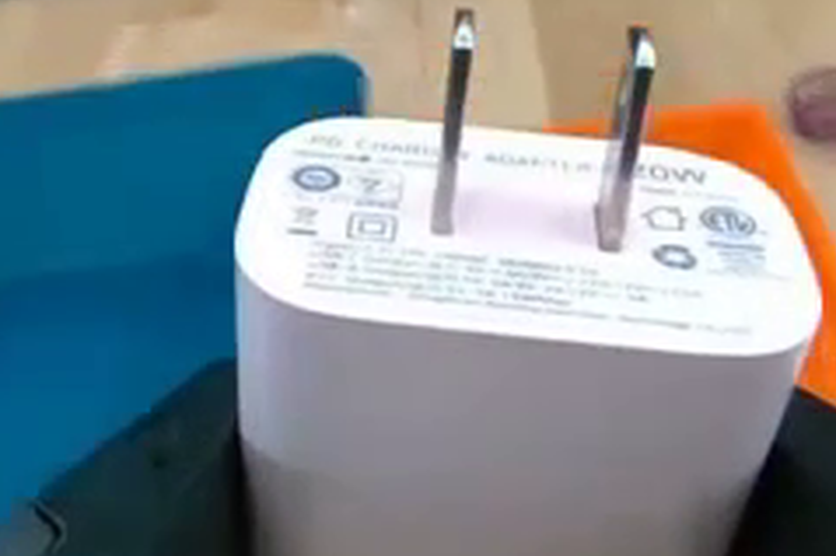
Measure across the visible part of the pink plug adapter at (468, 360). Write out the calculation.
True size ≈ 4.0 cm
Edges: (241, 350), (793, 375)
Size in the image = √((793 - 241)² + (375 - 350)²) = 553 px
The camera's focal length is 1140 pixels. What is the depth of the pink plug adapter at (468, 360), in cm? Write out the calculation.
Depth = focal length · true size / size in the image = 1140 · 4.0 / 553 = 8.2 cm
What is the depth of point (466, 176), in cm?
9.0
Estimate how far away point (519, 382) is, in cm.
8.2
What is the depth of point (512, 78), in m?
0.445
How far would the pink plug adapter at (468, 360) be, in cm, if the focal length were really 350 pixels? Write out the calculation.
Depth = focal length · true size / size in the image = 350 · 4.0 / 553 = 2.5 cm
